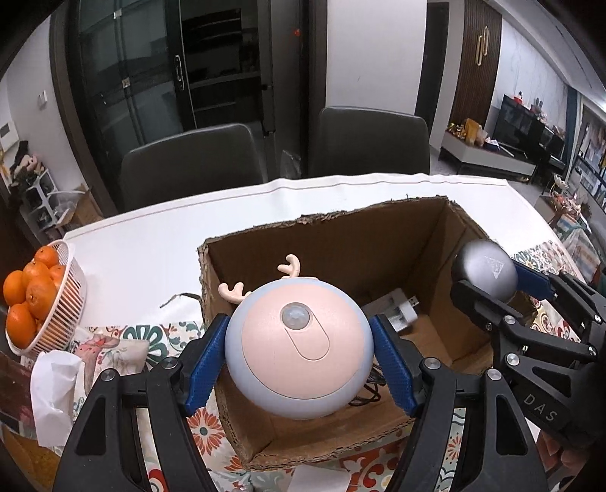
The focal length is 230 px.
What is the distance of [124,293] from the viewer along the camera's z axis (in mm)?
295

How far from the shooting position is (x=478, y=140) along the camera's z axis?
5.657ft

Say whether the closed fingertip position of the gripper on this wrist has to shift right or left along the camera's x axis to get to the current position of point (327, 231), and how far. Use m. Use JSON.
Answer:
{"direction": "right", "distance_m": 0.020}

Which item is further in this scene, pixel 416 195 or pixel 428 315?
pixel 416 195

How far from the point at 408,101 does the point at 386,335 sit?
1.49 m

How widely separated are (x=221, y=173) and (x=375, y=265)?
0.41 m

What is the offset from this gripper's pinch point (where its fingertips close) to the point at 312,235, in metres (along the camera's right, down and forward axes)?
(0.009, -0.051, 0.042)

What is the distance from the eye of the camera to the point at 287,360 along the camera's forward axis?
84 millimetres

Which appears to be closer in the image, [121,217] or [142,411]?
[142,411]

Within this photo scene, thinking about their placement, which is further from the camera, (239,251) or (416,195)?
(416,195)

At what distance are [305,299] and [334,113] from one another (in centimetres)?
63.4

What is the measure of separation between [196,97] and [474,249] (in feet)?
10.49

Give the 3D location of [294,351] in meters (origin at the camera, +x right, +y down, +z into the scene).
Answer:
(-0.002, 0.037, 0.086)

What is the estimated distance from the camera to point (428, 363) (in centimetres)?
7.0

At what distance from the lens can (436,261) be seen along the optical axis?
23.2 centimetres

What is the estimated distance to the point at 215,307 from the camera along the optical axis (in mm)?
129

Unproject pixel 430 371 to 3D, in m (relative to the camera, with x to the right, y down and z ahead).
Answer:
(0.047, 0.041, 0.067)

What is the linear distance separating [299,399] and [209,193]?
461 mm

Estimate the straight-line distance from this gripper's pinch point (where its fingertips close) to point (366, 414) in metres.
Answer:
0.15

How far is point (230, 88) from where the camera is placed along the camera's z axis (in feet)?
7.26

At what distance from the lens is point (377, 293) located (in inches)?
10.93

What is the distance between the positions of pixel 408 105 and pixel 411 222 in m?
1.36

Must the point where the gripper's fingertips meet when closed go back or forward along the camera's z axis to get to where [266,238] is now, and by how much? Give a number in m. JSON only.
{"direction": "forward", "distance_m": 0.032}

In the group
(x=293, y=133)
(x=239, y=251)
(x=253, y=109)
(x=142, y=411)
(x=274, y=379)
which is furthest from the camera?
(x=253, y=109)

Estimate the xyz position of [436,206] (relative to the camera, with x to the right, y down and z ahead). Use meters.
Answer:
(0.130, -0.049, 0.190)

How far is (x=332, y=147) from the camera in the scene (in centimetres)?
60.7

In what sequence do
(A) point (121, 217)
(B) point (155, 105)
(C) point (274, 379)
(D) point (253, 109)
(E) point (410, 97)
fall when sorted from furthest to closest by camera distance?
1. (D) point (253, 109)
2. (E) point (410, 97)
3. (B) point (155, 105)
4. (A) point (121, 217)
5. (C) point (274, 379)
